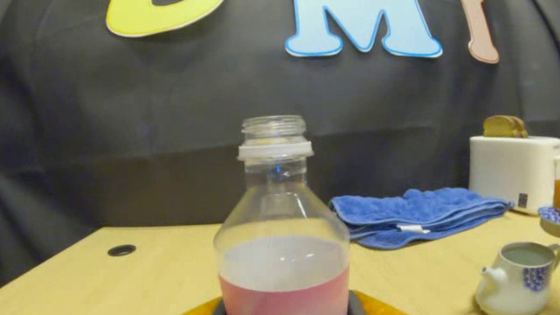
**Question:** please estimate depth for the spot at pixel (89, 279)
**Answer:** 0.314 m

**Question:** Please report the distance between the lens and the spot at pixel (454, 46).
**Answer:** 0.578 m

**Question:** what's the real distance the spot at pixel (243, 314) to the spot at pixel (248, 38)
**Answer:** 0.593 m

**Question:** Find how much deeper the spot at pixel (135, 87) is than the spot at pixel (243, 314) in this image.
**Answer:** 0.450 m

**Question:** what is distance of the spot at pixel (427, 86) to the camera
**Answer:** 0.579 m

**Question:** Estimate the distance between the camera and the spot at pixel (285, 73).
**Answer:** 0.564 m

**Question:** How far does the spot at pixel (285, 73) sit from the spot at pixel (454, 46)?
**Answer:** 0.476 m

